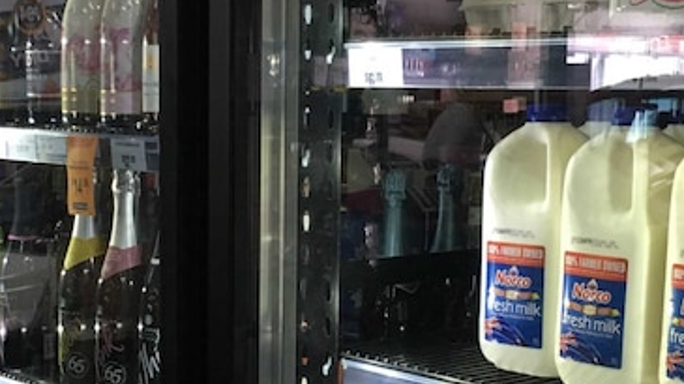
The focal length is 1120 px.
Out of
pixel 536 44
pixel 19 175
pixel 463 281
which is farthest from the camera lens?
pixel 19 175

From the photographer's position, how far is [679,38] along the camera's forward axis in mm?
1111

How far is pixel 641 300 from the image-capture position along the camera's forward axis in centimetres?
116

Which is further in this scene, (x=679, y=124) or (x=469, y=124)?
(x=469, y=124)

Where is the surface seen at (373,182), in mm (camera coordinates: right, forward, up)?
(46, 1628, 14)

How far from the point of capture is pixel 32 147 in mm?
1555

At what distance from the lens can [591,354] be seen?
3.93 feet

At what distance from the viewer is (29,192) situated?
204cm

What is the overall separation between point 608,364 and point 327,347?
306 mm

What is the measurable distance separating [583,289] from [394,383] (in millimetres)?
223

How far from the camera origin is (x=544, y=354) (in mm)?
1258

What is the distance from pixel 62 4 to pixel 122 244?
466 mm

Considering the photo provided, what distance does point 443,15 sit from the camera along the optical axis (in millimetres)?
1554

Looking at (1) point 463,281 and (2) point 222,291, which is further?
(1) point 463,281

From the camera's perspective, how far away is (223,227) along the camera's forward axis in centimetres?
120

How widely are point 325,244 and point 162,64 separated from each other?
270mm

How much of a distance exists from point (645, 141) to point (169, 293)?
535 millimetres

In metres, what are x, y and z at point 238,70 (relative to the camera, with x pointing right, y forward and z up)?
(-0.11, 1.17, 0.13)

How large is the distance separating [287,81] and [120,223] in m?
0.73

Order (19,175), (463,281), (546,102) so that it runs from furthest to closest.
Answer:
(19,175), (463,281), (546,102)

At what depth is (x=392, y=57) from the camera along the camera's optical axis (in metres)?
1.18

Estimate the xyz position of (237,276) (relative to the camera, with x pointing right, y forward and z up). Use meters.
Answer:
(-0.11, 1.20, -0.09)

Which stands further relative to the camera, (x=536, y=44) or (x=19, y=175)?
(x=19, y=175)
